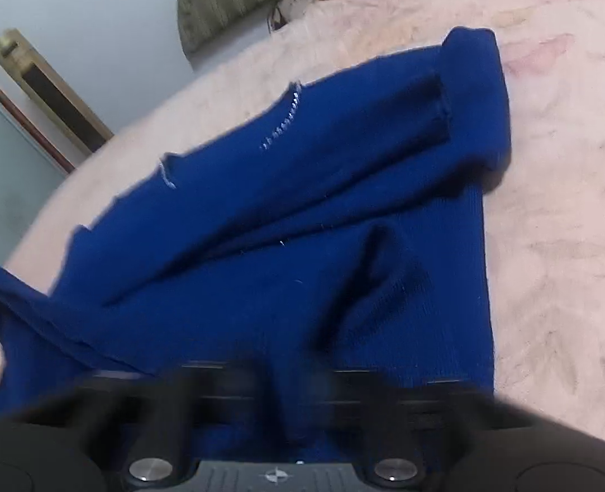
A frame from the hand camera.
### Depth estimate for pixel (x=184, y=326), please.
About 21.5 centimetres.

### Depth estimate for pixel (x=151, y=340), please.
About 21.7 centimetres.

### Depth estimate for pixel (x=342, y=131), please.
About 25.7 centimetres.

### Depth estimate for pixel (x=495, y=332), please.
About 13.5 centimetres.

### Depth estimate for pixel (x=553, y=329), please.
About 12.2 centimetres.

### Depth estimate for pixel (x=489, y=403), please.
About 7.6 centimetres.

